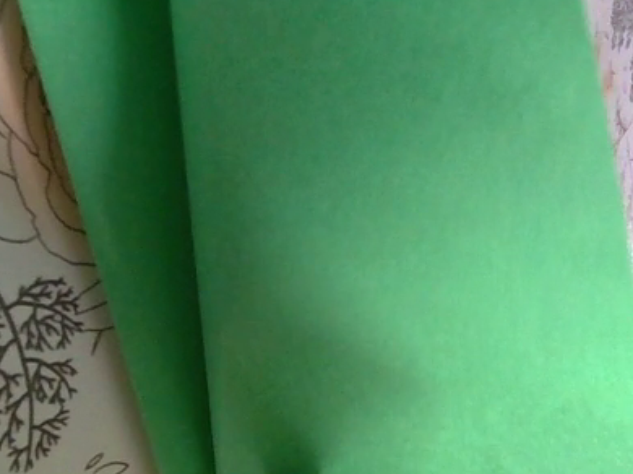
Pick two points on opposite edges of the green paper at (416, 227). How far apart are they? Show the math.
Real size ≈ 6.0 cm
Edges: (194, 250), (621, 207)
Size in the image = √((621 - 194)² + (250 - 207)²) = 429 px
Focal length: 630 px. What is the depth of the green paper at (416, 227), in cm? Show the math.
Distance from the camera = focal length · real size / size in the image = 630 · 6.0 / 429 = 8.8 cm
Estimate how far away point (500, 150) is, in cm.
8.4
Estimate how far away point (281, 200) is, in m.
0.080
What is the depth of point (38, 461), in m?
0.076
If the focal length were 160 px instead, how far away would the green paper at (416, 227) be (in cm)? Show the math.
Distance from the camera = focal length · real size / size in the image = 160 · 6.0 / 429 = 2.2 cm
